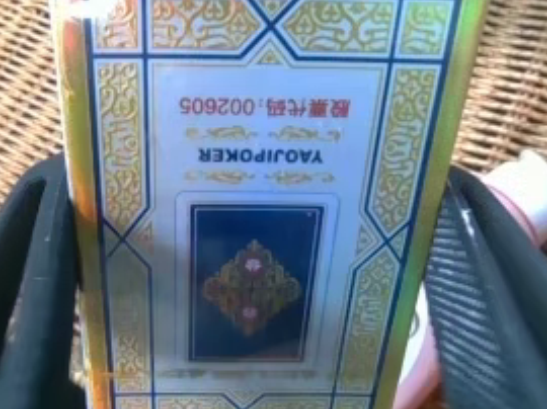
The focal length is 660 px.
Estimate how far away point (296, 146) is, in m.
0.11
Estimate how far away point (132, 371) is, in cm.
13.6
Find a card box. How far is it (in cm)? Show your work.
Position in the image: (264, 181)
Edge pixels: (72, 188), (443, 193)
Size in the image = sqrt((443 - 72)**2 + (193 - 188)**2) = 371 px
Physical size ~ 6.6 cm
Distance = focal length * physical size / size in the image = 660 * 6.6 / 371 = 11.7 cm
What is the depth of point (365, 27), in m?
0.10
